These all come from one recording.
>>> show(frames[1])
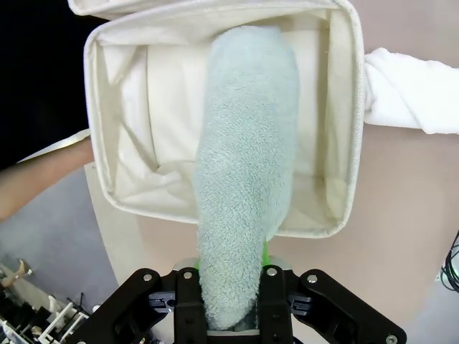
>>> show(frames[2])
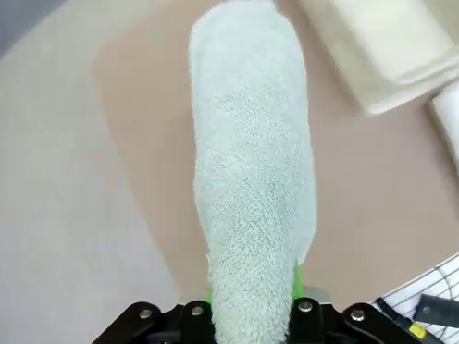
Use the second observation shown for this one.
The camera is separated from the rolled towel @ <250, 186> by 12.9 cm.
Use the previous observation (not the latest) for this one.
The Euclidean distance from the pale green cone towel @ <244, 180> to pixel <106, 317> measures 8.7 cm.
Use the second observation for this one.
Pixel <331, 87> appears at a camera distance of 49.1 cm.
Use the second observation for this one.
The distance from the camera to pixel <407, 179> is 46.9 cm.
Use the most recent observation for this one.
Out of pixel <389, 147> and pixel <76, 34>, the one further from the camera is pixel <76, 34>.
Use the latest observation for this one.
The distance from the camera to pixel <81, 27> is 68.5 cm.
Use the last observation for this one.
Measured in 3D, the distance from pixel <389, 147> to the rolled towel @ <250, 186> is 42.2 cm.
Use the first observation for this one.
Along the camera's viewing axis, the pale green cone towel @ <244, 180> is 12.6 cm out.
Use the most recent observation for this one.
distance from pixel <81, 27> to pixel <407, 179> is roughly 75.0 cm
